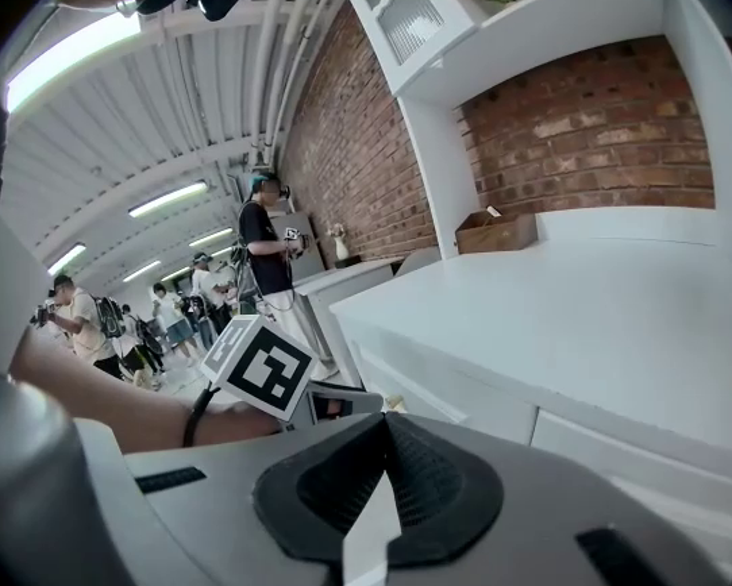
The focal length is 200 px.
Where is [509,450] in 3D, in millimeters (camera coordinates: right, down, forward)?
(55, 60, 54)

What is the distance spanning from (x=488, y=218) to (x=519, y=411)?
587 millimetres

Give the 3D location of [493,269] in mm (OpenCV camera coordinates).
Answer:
(234, -47, 336)

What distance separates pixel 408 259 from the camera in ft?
3.294

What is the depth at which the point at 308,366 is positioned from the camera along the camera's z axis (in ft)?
0.567

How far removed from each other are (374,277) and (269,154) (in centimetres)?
263.6

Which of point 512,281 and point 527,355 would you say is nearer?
point 527,355

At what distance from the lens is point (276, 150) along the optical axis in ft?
8.317

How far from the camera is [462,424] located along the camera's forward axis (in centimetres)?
16.8

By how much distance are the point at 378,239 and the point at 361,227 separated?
9.20 inches

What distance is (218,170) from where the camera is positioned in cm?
279.0

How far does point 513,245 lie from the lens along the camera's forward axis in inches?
16.86

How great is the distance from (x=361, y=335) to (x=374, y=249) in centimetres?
122.3

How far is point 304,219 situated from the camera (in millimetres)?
2390

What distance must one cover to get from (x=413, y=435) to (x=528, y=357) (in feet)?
0.328

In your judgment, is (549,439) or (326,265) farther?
(326,265)

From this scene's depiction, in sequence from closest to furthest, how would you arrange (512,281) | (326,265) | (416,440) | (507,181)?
(416,440) < (512,281) < (507,181) < (326,265)

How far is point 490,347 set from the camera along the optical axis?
13.7 centimetres

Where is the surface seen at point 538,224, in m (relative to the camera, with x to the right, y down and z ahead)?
(0.498, -0.213, 0.473)

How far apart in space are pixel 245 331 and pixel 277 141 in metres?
3.173

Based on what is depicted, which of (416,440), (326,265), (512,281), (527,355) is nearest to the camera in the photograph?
(416,440)

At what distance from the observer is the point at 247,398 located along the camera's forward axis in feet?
0.446

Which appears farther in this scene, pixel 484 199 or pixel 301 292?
pixel 301 292
